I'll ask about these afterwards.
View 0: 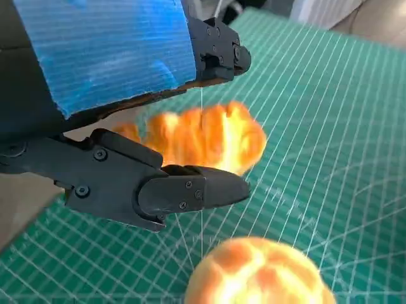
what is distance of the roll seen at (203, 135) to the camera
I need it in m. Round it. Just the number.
0.16
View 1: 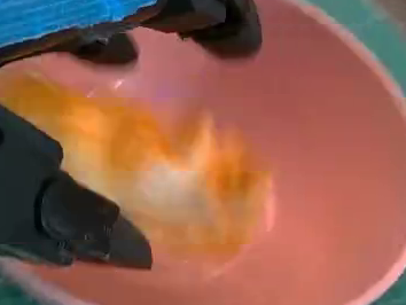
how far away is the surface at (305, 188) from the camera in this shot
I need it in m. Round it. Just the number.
0.23
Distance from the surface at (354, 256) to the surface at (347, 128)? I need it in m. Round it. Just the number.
0.06
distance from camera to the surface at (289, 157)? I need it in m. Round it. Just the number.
0.24
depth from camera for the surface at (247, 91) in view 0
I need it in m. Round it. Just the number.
0.26
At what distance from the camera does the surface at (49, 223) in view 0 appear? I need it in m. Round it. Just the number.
0.17
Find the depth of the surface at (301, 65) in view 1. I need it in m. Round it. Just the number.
0.23
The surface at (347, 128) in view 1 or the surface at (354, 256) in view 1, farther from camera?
surface at (347, 128) in view 1
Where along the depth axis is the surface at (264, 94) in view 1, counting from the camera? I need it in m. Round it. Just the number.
0.24
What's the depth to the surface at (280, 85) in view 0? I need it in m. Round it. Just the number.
0.26
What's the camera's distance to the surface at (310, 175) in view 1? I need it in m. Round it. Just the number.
0.23
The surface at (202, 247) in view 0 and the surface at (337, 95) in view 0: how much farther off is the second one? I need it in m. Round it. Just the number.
0.09
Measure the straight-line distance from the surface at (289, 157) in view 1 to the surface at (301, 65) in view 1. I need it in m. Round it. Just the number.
0.05
